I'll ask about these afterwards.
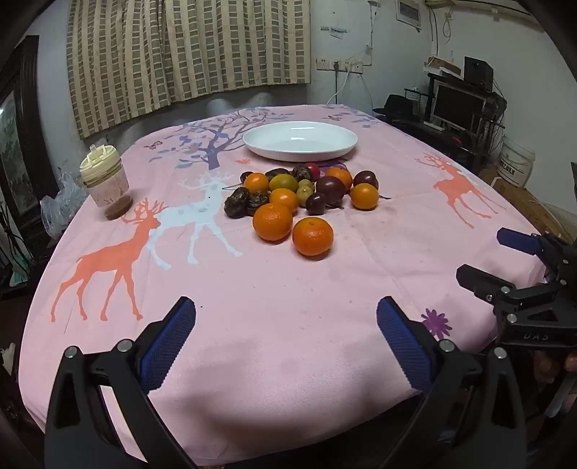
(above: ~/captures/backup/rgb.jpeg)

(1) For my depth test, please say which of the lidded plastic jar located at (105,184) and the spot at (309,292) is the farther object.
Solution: lidded plastic jar located at (105,184)
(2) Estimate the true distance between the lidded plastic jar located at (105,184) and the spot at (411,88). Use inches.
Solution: 72.6
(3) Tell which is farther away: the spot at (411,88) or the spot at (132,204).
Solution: spot at (411,88)
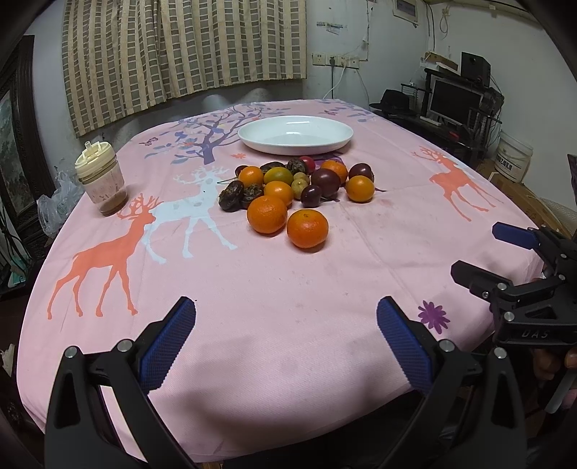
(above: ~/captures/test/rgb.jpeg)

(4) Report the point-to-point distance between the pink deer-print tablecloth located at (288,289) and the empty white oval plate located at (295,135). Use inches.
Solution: 16.4
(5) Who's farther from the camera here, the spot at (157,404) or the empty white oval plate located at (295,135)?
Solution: empty white oval plate located at (295,135)
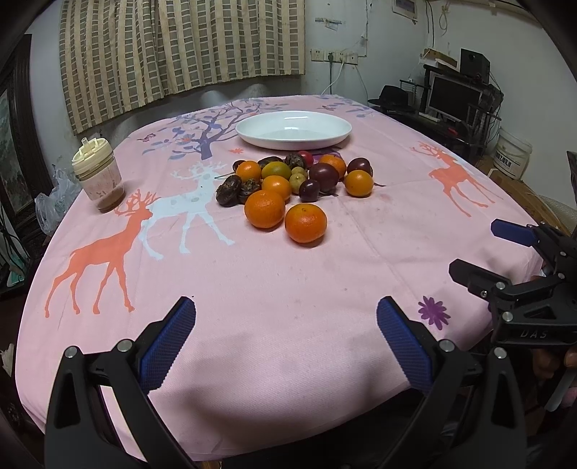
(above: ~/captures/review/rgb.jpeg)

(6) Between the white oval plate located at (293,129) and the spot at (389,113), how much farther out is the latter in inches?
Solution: 27.3
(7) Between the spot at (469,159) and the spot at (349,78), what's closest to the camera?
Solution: spot at (469,159)
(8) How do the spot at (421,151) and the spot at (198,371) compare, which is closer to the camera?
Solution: spot at (198,371)
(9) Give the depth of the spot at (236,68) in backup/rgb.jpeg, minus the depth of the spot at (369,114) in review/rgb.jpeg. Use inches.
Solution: 12.8
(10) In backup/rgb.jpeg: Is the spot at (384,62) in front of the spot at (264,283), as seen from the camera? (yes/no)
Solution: No.
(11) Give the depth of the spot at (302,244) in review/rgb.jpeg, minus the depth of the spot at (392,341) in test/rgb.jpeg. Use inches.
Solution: 5.6
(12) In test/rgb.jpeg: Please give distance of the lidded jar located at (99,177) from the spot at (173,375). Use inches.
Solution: 12.7
